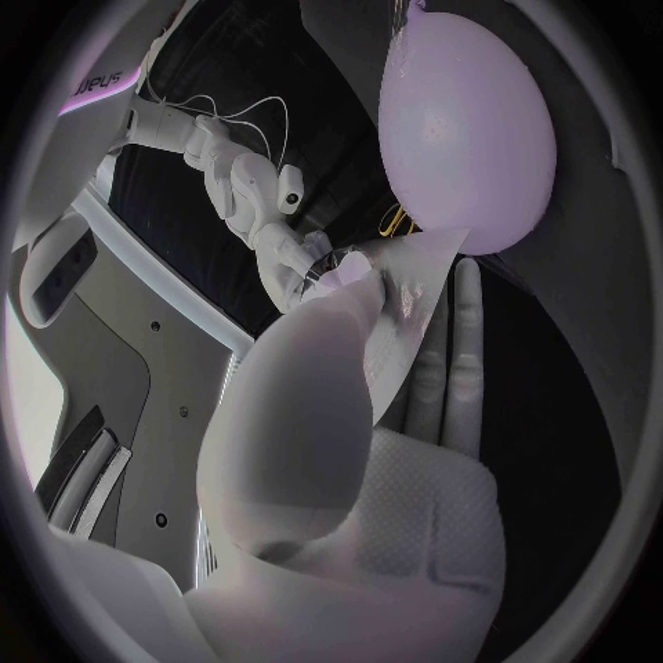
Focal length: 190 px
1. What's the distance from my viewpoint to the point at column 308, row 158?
Around 35.3 inches.
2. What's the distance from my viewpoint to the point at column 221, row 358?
Around 58.1 inches.
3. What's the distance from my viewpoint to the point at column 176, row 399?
Around 41.2 inches.
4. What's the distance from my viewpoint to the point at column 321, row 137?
Around 32.3 inches.
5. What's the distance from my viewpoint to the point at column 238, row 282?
Around 55.3 inches.
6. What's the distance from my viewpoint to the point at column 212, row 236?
Around 44.9 inches.
